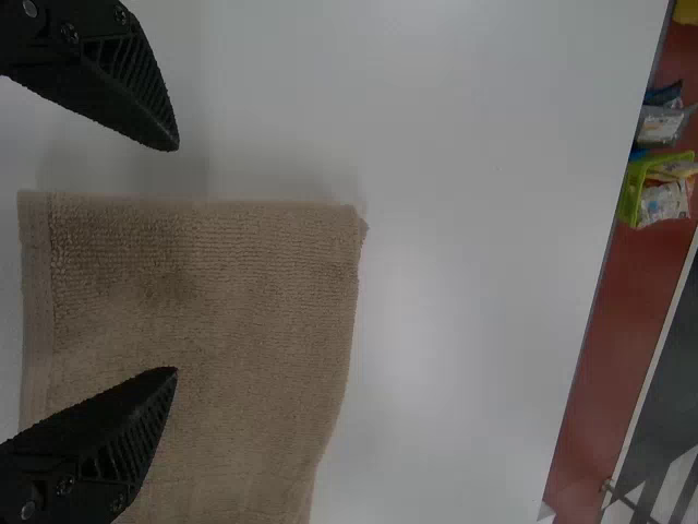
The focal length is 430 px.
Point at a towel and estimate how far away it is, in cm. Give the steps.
Pixel: (218, 317)
Endpoints: (23, 356), (348, 368)
Apparent span = √((348 - 23)² + (368 - 356)²) = 325 px
Real span ≈ 17.6 cm
Depth = focal length · real span / apparent span = 430 · 17.6 / 325 = 23.3 cm
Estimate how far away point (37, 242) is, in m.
0.192
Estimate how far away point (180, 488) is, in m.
0.259
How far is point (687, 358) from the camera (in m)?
3.019
